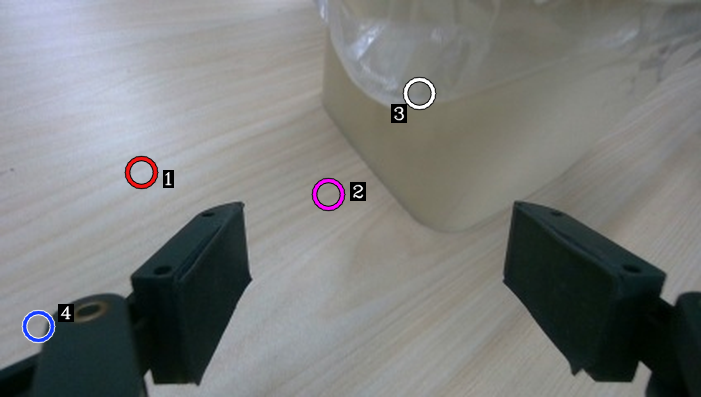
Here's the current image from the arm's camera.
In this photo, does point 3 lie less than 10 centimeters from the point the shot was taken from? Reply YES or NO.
NO
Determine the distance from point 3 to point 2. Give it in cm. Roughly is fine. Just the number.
9
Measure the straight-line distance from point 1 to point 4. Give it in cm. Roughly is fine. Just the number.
8
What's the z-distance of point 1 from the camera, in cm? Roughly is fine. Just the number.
19
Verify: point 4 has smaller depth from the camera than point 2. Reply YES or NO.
YES
